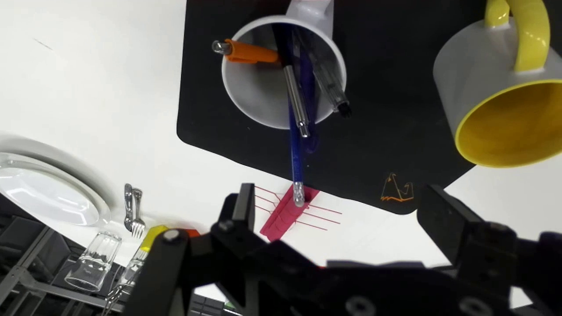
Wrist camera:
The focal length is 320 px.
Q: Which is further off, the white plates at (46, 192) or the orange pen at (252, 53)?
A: white plates
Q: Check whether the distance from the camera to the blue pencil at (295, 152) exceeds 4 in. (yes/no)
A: Yes.
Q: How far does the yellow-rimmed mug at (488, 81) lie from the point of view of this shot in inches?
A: 8.6
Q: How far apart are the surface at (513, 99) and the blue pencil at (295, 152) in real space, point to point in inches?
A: 7.9
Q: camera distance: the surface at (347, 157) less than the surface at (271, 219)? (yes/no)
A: Yes.
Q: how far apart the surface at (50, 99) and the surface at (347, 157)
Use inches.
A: 16.5
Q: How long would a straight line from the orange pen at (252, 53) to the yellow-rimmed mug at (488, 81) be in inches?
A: 6.5
